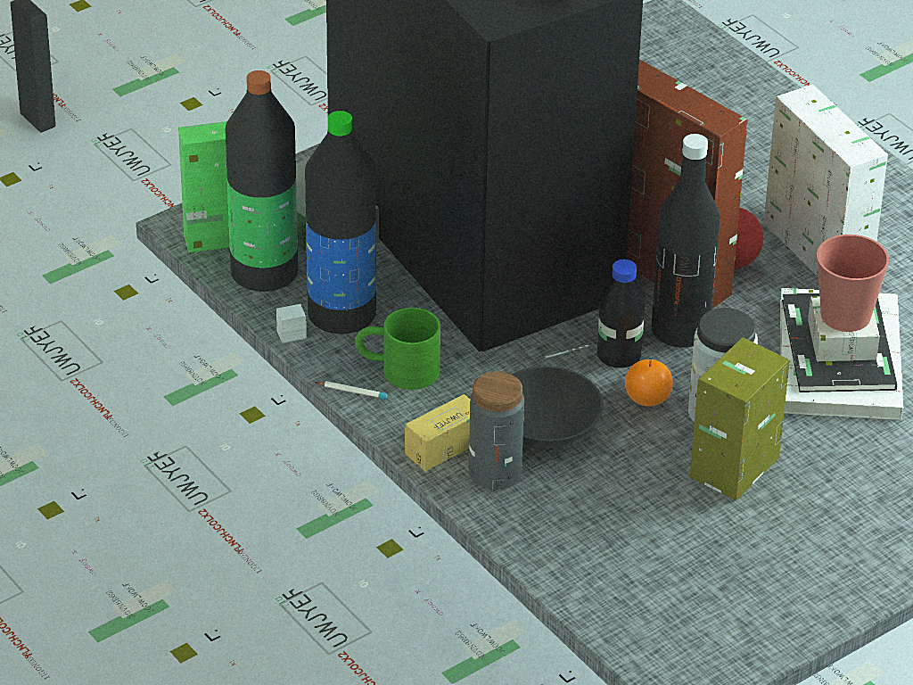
**How far is the pencil @ (353, 390) from where the picture was taken? Tell me briefly.**
It's 13.5 feet away.

**quick q: the bowl @ (557, 406) under 20 feet from the cam?**
Yes

**Between pixel (479, 129) and pixel (314, 248), what's the distance? Tell me briefly.**
Just about 1.0 feet.

**Distance between the bowl @ (557, 406) and the block @ (291, 323) please
Tell me briefly.**
I get 1.2 feet.

**What's the distance to the block @ (291, 323) from the camera position? Tell me briefly.**
13.6 feet, roughly.

**Camera-to-box @ (820, 175) range? Tell me briefly.**
Close to 13.8 feet.

**Under 6 feet from the camera, pixel (479, 129)?**
No

**What's the range from the camera to pixel (314, 248)? Tell me briefly.**
Roughly 13.5 feet.

